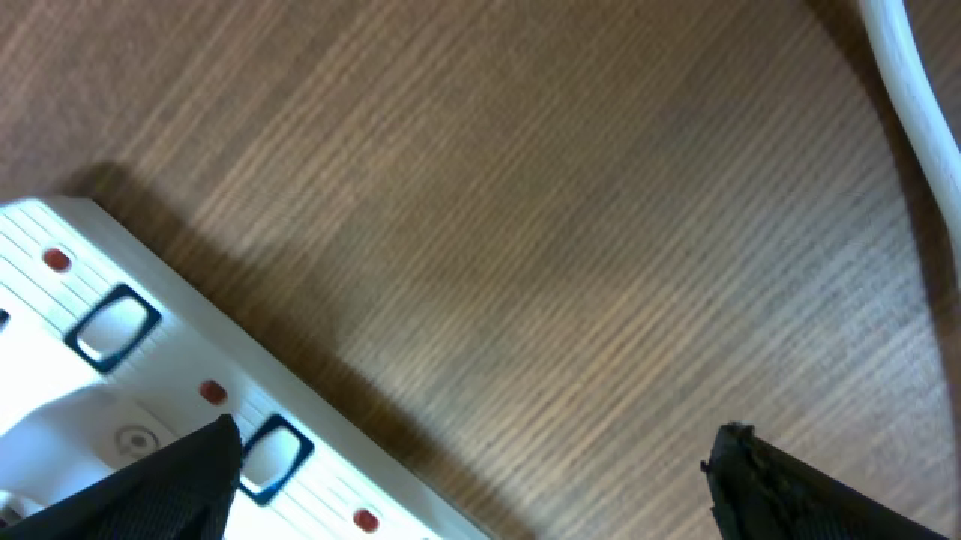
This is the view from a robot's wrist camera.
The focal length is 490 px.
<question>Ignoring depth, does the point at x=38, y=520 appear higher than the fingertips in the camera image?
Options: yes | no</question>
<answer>no</answer>
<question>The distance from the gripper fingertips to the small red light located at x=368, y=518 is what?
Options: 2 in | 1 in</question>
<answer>2 in</answer>
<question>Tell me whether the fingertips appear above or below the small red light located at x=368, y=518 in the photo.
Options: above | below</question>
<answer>above</answer>
